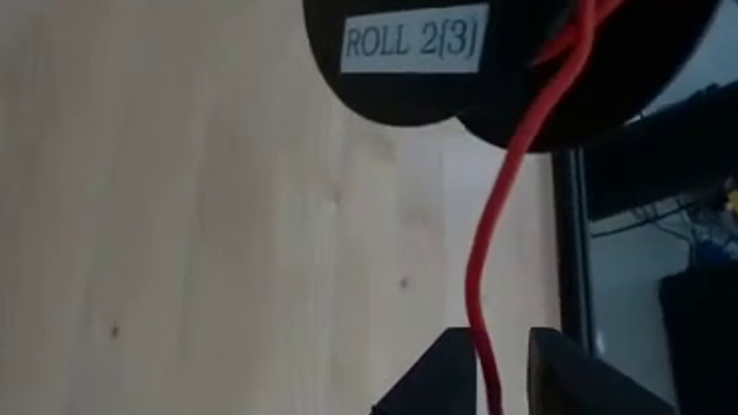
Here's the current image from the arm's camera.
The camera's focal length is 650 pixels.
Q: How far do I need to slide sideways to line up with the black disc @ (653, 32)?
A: Right by 23 millimetres.
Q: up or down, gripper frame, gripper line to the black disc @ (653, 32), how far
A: Up by 51 millimetres.
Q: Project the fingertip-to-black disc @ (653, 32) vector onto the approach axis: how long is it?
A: 10 millimetres.
